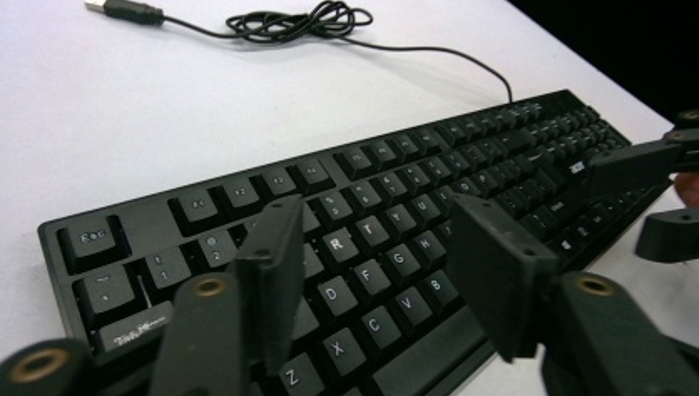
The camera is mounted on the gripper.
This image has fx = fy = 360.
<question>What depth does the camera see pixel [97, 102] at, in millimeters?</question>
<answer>Close to 194 millimeters.</answer>
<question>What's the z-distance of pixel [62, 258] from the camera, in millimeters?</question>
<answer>125 millimeters.</answer>
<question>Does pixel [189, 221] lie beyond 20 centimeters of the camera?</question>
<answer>no</answer>
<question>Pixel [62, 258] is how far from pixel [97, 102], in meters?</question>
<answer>The distance is about 0.107 meters.</answer>
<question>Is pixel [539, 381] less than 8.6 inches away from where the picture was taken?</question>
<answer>yes</answer>
